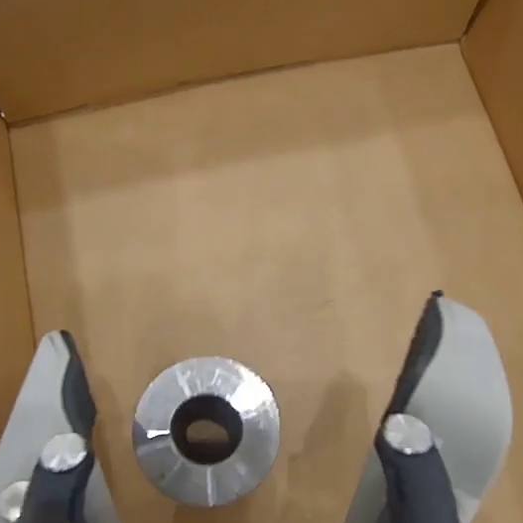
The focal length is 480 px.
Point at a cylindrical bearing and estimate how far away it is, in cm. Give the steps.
Location: (205, 423)
Edges: (206, 357), (206, 506)
Size in the image = 506 - 357 = 149 px
Actual size ≈ 3.7 cm
Distance = focal length * actual size / size in the image = 480 * 3.7 / 149 = 11.9 cm
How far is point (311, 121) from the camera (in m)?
0.20
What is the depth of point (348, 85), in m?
0.20
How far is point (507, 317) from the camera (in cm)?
17.8
